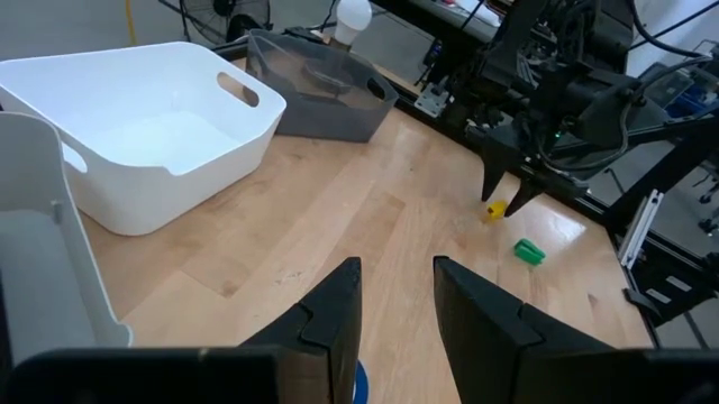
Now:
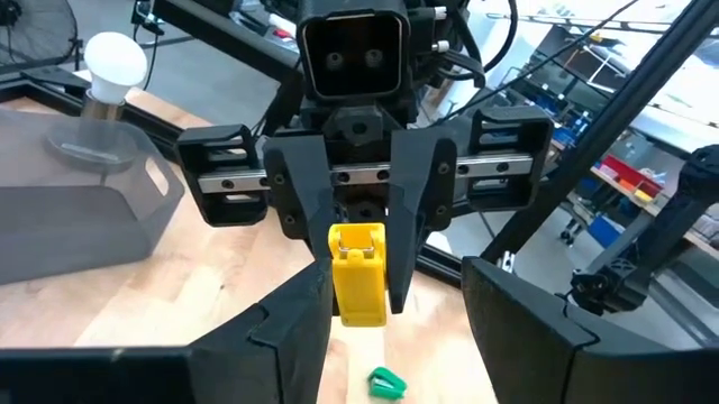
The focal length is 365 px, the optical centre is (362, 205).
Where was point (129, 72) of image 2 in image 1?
[360, 20]
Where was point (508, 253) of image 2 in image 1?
[656, 191]
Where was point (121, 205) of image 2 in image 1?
[347, 112]
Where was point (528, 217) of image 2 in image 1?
[683, 154]
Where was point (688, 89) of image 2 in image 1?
out of view
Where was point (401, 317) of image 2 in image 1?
[541, 223]
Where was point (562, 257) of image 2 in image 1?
out of view
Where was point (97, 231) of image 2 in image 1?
[350, 112]
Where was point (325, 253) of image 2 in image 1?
moved
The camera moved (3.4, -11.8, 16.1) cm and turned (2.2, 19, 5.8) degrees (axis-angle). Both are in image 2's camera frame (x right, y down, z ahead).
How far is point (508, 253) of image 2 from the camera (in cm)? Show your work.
In image 1: (656, 191)
Lens distortion: small
Corrected for the turn = (656, 191) rotated by (-2.2, -19, -5.8) degrees = (492, 187)
Parallax in y = 187 - 253 = -66 px
Pixels from centre = 187 - 205 = -18 px
Depth = (focal length · move down - pixels from centre · move ahead) / parallax = (365 · (-11.8) - (-18) · 16.1) / (-66) = (-4307 - (-289.8)) / (-66) = -4017.2 / (-66) = 60.9 cm
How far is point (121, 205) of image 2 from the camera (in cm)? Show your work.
In image 1: (347, 112)
Lens distortion: small
Corrected for the turn = (347, 112) rotated by (-2.2, -19, -5.8) degrees = (211, 129)
Parallax in x = 211 - 121 = 90 px
Pixels from centre = 211 - 362 = -151 px
Depth = (focal length · move right - pixels from centre · move ahead) / parallax = (365 · 3.4 - (-151) · 16.1) / 90 = (1241 - (-2431.1)) / 90 = 3672.1 / 90 = 40.8 cm
